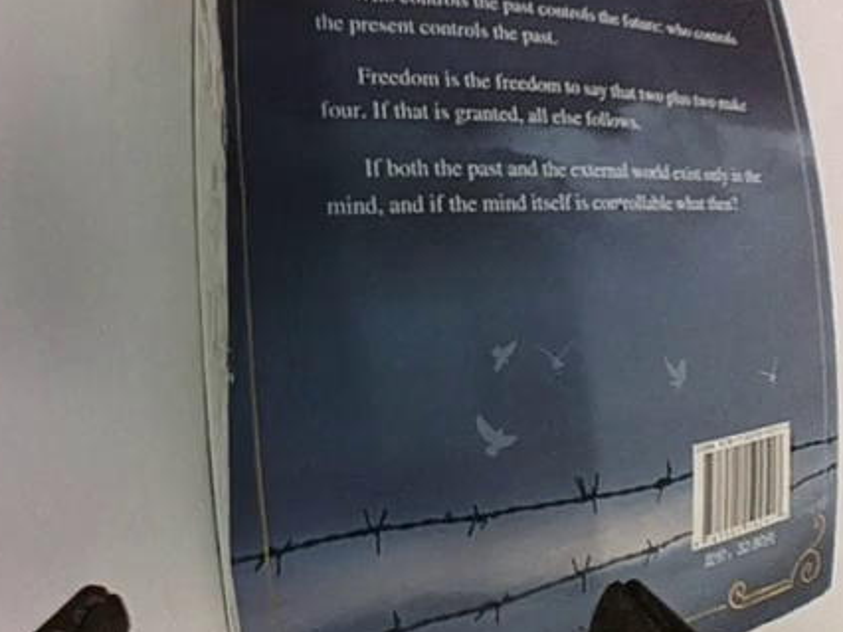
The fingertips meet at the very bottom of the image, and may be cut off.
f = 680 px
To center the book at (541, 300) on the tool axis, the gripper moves 3.0cm to the right and 3.0cm up.
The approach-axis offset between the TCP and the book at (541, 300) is 4.7cm.
